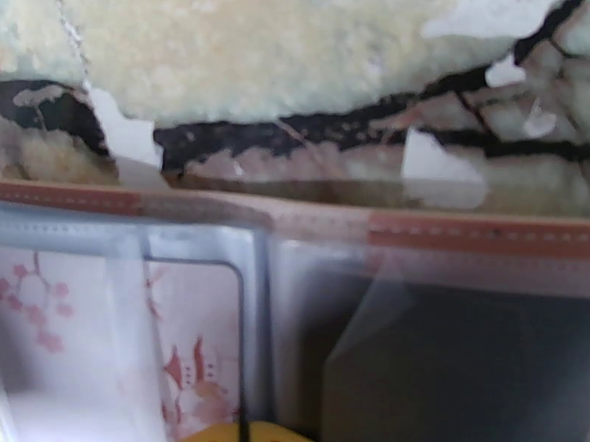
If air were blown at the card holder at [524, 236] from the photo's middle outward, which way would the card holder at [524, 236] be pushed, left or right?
Right.
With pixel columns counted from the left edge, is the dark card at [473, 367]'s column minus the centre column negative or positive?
Positive.
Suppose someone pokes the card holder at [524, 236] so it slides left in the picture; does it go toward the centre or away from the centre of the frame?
Toward the centre.
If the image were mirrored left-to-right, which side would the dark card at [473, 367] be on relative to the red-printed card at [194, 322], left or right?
Left.
